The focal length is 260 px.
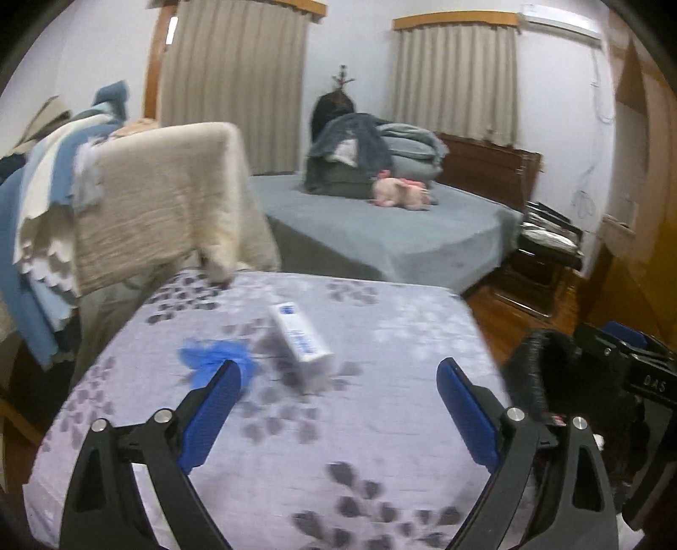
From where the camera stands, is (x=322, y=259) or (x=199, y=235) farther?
(x=322, y=259)

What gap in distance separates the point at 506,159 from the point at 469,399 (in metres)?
2.564

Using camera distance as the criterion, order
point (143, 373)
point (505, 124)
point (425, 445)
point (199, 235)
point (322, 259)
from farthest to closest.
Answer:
1. point (505, 124)
2. point (322, 259)
3. point (199, 235)
4. point (143, 373)
5. point (425, 445)

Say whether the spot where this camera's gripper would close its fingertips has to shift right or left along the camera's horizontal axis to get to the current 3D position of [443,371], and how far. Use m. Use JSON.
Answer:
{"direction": "right", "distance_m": 0.045}

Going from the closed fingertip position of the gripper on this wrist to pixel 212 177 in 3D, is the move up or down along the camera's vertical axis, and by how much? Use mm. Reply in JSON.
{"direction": "up", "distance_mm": 249}

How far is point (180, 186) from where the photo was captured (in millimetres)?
397

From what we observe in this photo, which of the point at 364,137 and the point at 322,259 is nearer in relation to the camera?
the point at 322,259

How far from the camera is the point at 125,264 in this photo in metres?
0.372

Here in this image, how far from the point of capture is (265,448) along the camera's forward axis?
8.15 inches

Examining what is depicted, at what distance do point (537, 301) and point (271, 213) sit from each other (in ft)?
5.746

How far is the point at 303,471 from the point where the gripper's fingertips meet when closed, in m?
0.147

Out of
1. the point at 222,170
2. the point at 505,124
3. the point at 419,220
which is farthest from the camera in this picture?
the point at 505,124

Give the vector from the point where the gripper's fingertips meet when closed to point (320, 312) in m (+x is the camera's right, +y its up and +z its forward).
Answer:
(-0.027, -0.003, 0.270)

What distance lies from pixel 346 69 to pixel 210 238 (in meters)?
3.067

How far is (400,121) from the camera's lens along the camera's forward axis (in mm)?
2434

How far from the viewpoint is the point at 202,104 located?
1605 mm

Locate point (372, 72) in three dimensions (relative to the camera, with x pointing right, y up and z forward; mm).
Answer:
(432, 2745, 2422)

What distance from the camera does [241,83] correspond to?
1717 mm

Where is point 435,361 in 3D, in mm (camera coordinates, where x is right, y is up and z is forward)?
(130, -97, 319)

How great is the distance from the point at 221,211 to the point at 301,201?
85.1 centimetres

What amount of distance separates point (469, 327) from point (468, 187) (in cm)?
230.5

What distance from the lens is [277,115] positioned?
84.46 inches

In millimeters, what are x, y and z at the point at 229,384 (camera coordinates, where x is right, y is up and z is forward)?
(-45, -40, 97)

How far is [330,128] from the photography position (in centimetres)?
130.2

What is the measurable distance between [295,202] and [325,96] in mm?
2053

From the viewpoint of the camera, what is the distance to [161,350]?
0.290m
